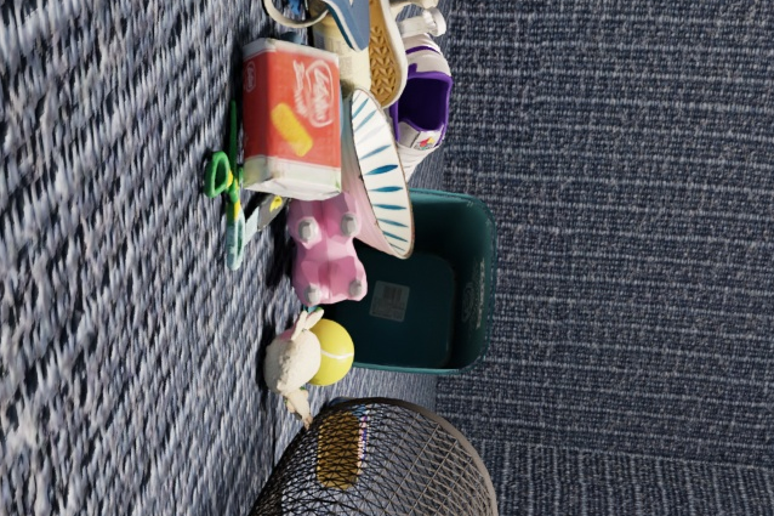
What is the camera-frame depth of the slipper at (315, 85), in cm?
97.6
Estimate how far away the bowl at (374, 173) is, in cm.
111.3
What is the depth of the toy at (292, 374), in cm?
100.6
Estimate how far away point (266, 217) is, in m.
0.941
